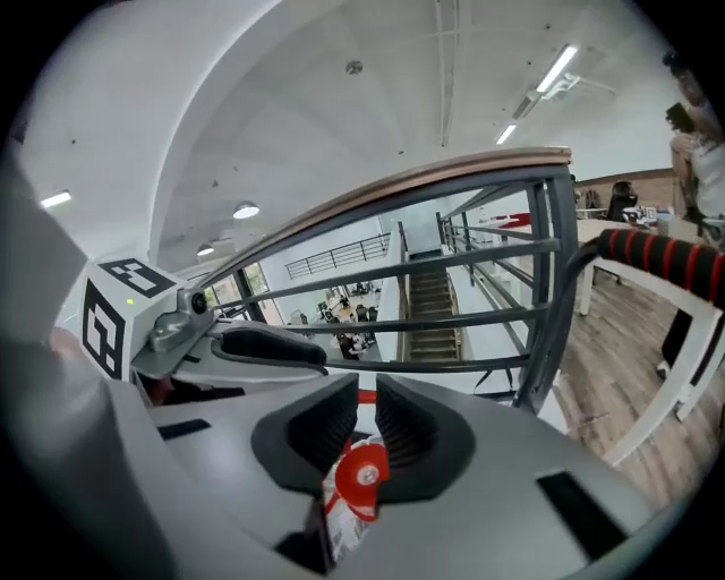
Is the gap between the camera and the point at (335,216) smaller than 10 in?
No.

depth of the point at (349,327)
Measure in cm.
Its depth is about 62 cm.

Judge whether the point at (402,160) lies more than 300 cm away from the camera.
Yes.

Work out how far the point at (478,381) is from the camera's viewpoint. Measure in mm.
Roughly 721 mm.

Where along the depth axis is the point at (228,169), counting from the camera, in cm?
Around 265 cm.

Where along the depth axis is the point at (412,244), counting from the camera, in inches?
The camera is 265 in from the point at (412,244).

